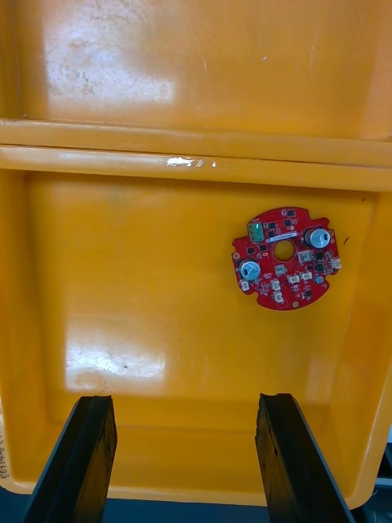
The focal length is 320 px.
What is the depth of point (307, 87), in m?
0.25
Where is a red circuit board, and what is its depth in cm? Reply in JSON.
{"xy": [304, 279], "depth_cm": 28.2}
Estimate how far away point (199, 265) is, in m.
0.29
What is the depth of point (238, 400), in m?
0.34
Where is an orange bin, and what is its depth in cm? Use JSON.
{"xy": [126, 173], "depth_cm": 21.0}
